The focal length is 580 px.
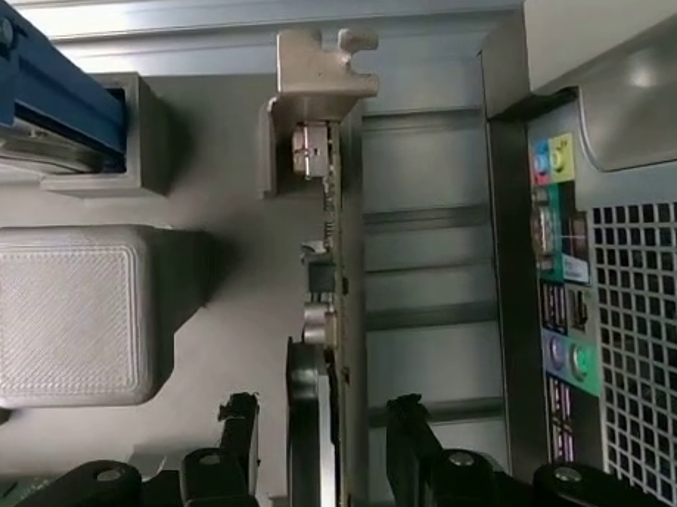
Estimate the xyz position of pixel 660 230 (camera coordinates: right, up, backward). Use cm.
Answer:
(8.3, 0.6, -15.6)

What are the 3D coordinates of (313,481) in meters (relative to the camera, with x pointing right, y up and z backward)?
(-0.007, -0.061, -0.158)

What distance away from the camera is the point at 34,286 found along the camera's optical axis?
86 mm

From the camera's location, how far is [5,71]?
100 millimetres

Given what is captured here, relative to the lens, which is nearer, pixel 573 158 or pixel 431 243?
pixel 573 158

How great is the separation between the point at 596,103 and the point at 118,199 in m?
0.17

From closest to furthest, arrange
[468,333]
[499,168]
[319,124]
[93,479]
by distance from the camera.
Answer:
[93,479], [319,124], [499,168], [468,333]

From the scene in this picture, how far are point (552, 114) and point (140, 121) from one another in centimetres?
14.0

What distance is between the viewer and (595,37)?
0.15 m

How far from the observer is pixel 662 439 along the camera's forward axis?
0.17 meters

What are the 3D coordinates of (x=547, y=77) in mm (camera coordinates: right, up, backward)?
(61, 52, -174)

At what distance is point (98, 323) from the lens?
0.09 metres

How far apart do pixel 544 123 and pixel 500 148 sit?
0.062 ft

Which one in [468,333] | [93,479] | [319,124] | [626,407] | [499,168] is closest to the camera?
[93,479]

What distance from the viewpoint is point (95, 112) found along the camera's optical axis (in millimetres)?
159

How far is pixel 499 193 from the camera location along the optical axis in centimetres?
22.4

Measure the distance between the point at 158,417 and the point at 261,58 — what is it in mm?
151

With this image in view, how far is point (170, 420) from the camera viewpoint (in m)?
0.23

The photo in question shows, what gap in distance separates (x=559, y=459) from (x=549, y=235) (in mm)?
84

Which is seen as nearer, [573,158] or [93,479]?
[93,479]

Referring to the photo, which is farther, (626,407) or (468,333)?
(468,333)

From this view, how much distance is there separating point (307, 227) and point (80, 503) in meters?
0.15

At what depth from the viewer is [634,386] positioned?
176 millimetres
